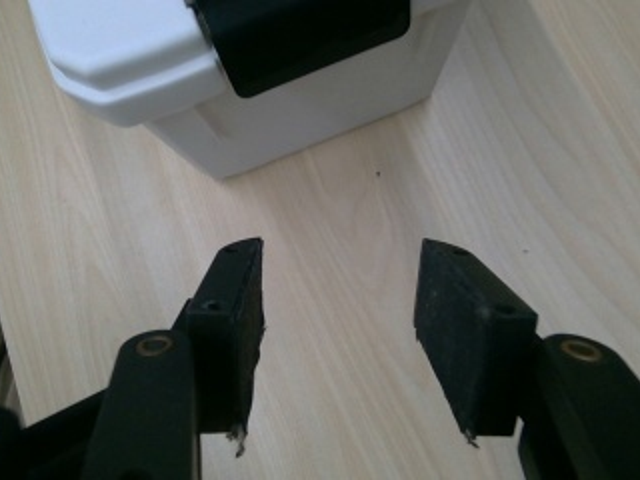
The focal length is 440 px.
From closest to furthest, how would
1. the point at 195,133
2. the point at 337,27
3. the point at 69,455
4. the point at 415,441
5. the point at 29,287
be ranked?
the point at 69,455 < the point at 337,27 < the point at 195,133 < the point at 415,441 < the point at 29,287

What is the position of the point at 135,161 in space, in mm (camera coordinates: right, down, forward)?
(-125, -53, 286)

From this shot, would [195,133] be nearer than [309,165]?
Yes

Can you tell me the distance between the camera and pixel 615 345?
252mm

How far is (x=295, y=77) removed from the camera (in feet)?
0.503

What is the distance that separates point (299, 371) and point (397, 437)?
2.62 inches

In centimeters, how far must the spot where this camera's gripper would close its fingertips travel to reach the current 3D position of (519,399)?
5.3

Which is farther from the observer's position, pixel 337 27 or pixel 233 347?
pixel 337 27

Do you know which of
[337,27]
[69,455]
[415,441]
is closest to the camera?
[69,455]

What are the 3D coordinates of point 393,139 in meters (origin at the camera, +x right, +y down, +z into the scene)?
(0.046, -0.064, 0.278)

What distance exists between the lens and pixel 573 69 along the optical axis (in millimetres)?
279

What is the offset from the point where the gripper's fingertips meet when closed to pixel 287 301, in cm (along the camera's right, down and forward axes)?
(-2.3, 3.1, 15.2)

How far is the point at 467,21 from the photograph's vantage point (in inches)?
11.33

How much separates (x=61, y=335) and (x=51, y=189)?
0.324 feet

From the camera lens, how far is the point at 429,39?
201 mm

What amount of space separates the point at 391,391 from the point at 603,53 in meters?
0.247

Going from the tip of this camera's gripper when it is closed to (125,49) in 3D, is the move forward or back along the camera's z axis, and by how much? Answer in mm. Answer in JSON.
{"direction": "forward", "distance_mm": 20}

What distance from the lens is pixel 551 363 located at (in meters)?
0.066

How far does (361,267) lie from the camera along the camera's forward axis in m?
0.266

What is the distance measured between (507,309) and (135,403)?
5.8 cm

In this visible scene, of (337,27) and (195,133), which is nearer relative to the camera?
(337,27)

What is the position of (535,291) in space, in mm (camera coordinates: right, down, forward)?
(125, 30, 258)

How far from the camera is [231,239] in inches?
10.75

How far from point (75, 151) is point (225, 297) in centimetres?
27.1

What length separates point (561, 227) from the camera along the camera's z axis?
0.866 feet

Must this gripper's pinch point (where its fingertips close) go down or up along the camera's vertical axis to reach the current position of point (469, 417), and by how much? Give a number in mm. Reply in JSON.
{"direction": "down", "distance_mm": 24}

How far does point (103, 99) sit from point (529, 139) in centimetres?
24.1
